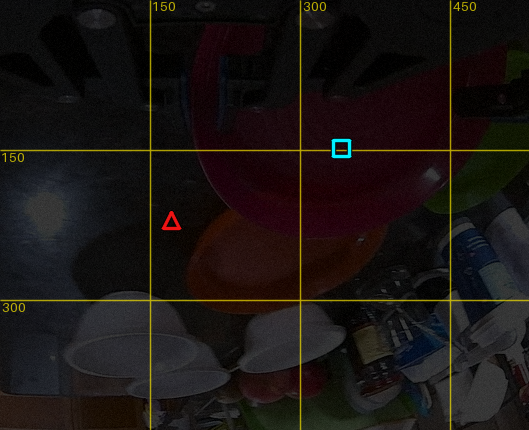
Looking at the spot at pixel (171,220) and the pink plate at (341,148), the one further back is the spot at pixel (171,220).
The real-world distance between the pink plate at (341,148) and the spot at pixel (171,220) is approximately fourteen centimetres.
